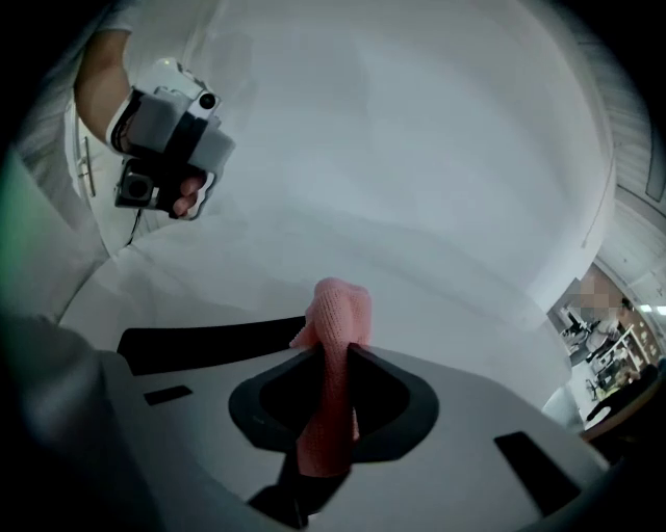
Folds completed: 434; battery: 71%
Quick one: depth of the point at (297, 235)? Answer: 316 millimetres
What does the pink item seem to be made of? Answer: Soft textured fabric
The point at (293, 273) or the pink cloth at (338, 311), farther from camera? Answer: the point at (293, 273)
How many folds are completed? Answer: 434 folds have been completed.
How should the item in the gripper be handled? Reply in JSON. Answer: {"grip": "gentle but firm", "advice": "Pinch the fabric securely and move slowly so it doesn't slip or snag."}
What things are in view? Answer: A pink cloth in a black gripper, a hand holding a grey and black device, a large white surface, and a cluttered room at the right.
